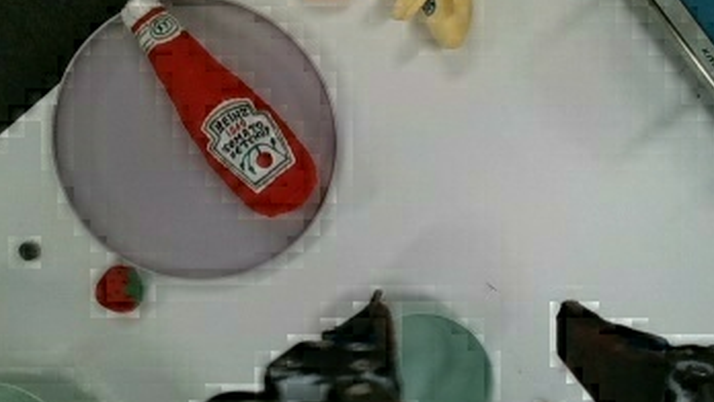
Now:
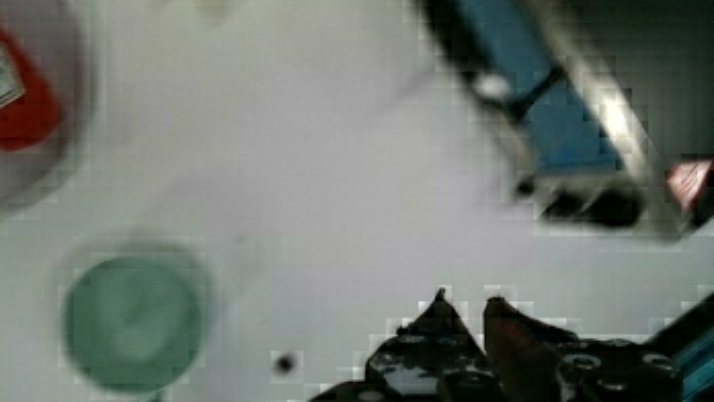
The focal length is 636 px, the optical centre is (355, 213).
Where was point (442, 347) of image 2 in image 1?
on the gripper
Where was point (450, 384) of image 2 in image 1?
on the gripper
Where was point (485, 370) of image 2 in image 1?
on the gripper
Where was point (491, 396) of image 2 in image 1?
on the gripper
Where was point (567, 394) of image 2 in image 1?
on the gripper
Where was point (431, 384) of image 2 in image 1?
on the gripper
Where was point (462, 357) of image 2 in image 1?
on the gripper
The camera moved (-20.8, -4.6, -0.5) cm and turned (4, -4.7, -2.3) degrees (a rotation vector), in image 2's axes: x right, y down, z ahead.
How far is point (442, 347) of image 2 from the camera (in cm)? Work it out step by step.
In image 1: it moves with the camera, so can't triangulate
Estimated depth: about 13.4 cm
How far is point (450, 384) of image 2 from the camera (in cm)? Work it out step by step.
In image 1: it moves with the camera, so can't triangulate
Estimated depth: about 11.3 cm
